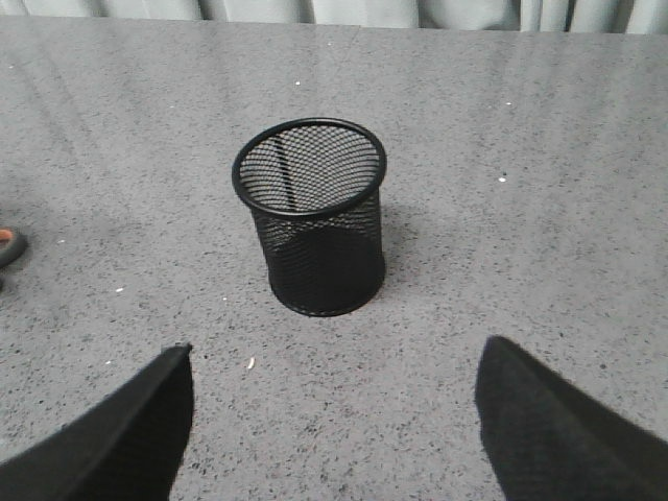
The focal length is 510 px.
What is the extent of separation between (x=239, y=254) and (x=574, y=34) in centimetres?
44.1

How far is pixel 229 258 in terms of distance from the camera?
37.7 centimetres

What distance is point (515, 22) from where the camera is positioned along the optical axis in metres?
0.613

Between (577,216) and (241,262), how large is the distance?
24.7 centimetres

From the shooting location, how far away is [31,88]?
58.6 cm

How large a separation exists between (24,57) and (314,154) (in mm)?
516

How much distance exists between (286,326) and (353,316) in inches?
1.72

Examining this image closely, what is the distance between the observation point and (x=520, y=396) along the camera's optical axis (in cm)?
9.3

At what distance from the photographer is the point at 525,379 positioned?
0.300 ft

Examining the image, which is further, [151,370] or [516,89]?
[516,89]

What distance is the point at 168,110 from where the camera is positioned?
1.732ft

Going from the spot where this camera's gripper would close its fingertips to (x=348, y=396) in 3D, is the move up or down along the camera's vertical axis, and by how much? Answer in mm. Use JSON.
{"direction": "down", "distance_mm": 58}

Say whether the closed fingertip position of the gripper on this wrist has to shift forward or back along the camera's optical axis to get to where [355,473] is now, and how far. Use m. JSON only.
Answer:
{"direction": "forward", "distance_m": 0.146}

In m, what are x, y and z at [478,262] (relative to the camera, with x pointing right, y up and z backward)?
(0.097, -0.016, -0.353)

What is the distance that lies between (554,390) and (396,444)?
203 millimetres

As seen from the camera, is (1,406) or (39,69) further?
(39,69)

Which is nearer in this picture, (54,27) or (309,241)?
(309,241)

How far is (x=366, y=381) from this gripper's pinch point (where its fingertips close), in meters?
0.189

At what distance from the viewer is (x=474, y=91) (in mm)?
503

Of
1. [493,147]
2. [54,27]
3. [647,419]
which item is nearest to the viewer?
[647,419]

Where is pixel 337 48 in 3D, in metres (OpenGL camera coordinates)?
(0.000, 0.219, -0.589)

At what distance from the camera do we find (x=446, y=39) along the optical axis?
0.580 m

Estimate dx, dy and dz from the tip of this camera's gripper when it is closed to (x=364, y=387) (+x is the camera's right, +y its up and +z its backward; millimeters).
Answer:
(15, -54, -179)

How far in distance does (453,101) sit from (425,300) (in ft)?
0.785

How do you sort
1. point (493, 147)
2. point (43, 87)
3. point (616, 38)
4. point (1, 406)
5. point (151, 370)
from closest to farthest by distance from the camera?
point (151, 370) < point (1, 406) < point (493, 147) < point (616, 38) < point (43, 87)

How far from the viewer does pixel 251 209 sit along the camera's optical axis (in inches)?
10.90

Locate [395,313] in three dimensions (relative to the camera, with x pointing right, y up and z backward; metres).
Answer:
(0.037, -0.048, -0.330)
